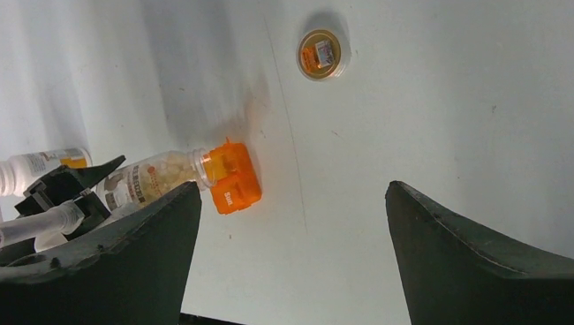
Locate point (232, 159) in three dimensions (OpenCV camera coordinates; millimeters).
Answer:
(-47, -3, 333)

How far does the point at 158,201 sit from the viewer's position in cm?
11.8

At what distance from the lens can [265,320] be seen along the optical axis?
14.51 inches

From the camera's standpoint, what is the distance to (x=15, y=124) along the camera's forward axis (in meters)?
0.622

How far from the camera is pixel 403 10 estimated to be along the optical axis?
249mm

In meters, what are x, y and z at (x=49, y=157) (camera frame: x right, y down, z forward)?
(-0.292, -0.006, 0.469)

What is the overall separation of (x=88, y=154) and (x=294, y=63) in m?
0.342

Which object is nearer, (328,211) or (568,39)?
(568,39)

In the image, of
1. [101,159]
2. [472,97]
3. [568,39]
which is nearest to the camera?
[568,39]

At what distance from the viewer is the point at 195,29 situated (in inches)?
14.16

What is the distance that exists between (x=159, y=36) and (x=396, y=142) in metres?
0.270

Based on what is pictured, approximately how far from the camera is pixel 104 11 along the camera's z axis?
43.8 centimetres

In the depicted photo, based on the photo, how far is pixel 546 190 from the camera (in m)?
0.220

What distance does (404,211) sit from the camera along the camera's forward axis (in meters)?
0.125

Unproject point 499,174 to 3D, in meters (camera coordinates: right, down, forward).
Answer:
(0.132, 0.007, 0.233)

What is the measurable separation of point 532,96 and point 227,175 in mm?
235

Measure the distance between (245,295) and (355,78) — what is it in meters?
0.235

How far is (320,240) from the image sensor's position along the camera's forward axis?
31.7cm

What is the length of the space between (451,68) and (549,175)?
8.5cm

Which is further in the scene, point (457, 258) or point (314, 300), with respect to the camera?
point (314, 300)

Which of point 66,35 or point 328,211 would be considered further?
point 66,35

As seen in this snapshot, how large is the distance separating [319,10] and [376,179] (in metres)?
0.135

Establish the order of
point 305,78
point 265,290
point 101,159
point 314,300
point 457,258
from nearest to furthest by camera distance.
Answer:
point 457,258 < point 305,78 < point 314,300 < point 265,290 < point 101,159
